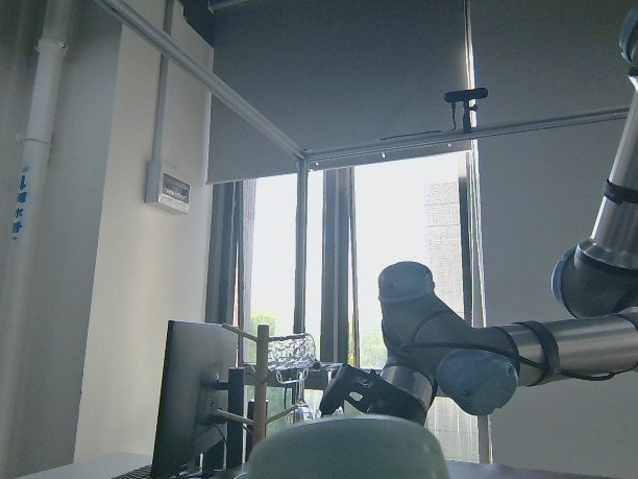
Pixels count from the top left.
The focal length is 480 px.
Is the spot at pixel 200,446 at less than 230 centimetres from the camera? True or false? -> True
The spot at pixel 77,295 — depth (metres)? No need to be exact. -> 2.31 metres
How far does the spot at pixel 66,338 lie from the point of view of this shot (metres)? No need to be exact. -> 2.28 metres
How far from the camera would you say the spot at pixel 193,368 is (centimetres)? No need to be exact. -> 113 centimetres
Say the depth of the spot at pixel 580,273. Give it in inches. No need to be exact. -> 31 inches
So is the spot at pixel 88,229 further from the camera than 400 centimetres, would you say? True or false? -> False
